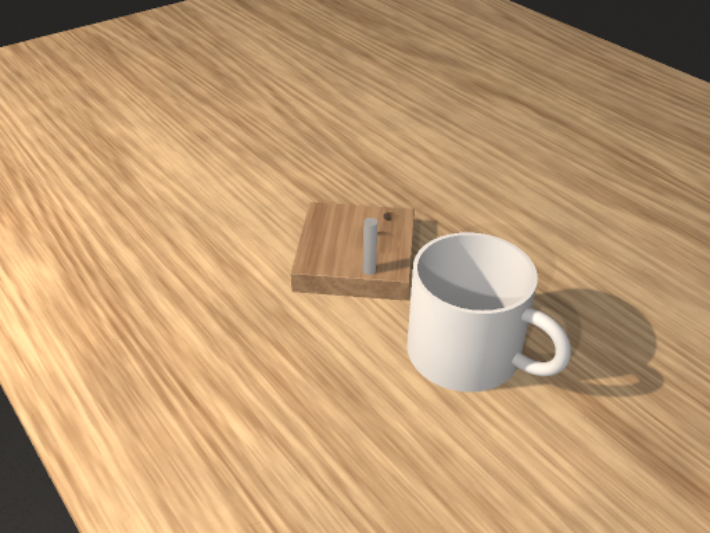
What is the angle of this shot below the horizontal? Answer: 41 deg.
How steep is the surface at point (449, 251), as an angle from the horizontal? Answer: 90 deg.
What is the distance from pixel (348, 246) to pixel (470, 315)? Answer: 16.9 centimeters.
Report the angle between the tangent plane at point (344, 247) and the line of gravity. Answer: 90 deg.
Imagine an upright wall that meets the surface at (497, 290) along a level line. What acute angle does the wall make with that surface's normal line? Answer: 90 deg.
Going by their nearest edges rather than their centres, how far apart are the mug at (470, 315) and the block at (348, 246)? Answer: 2.2 centimeters.
